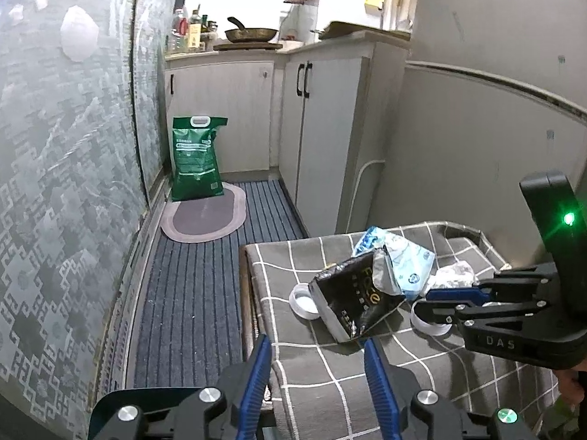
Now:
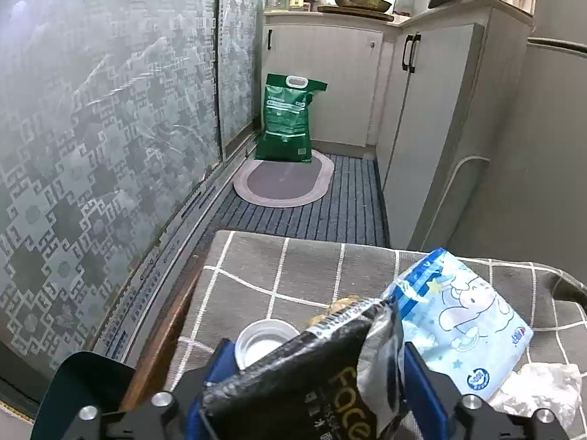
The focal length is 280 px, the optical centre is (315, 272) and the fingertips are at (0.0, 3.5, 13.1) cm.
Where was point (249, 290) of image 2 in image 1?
[282, 270]
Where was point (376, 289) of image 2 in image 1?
[345, 255]
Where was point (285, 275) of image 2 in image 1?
[295, 259]
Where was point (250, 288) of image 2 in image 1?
[282, 269]
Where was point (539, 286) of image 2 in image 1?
[434, 233]
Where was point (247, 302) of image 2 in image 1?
[284, 276]
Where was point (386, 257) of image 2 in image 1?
[344, 238]
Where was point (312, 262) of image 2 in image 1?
[307, 250]
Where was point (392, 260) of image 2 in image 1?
[348, 239]
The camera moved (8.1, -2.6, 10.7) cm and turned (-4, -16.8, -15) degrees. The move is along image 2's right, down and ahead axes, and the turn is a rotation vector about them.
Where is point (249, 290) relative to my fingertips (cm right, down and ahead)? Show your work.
Match in image 1: (282, 270)
Lens distortion: small
Corrected for the turn = (282, 270) rotated by (4, 16.8, 15) degrees = (368, 253)
Parallax in x = 368 - 249 = 119 px
Pixels from centre = 368 - 315 = 53 px
Depth = (focal length * move right - pixels from centre * move ahead) / parallax = (280 * 8.1 - 53 * 10.7) / 119 = (2268 - 567.1) / 119 = 1700.9 / 119 = 14.3 cm
Right of the camera = (x - centre x) * depth / focal length = (249 - 315) * 14.3 / 280 = -3.4 cm
Down from the camera = (y - centre y) * depth / focal length = (290 - 272) * 14.3 / 280 = 0.9 cm
From the fingertips = (right, down, depth) - fingertips = (-3.4, 0.9, 14.3) - (0.0, 3.5, 13.1) = (-3.4, -2.6, 1.2) cm
Is that point where the fingertips would close? no
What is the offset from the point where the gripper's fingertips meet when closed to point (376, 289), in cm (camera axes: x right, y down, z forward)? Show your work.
Match in image 1: (345, 255)
Lens distortion: small
Corrected for the turn = (345, 255) rotated by (4, 16.8, 15) degrees = (439, 254)
Parallax in x = 439 - 376 = 63 px
Pixels from centre = 439 - 315 = 124 px
Depth = (focal length * move right - pixels from centre * move ahead) / parallax = (280 * 8.1 - 124 * 10.7) / 63 = (2268 - 1326.8) / 63 = 941.2 / 63 = 14.9 cm
Right of the camera = (x - centre x) * depth / focal length = (376 - 315) * 14.9 / 280 = 3.2 cm
Down from the camera = (y - centre y) * depth / focal length = (289 - 272) * 14.9 / 280 = 0.9 cm
From the fingertips = (right, down, depth) - fingertips = (3.2, 0.9, 14.9) - (0.0, 3.5, 13.1) = (3.2, -2.6, 1.8) cm
Is that point where the fingertips would close? no
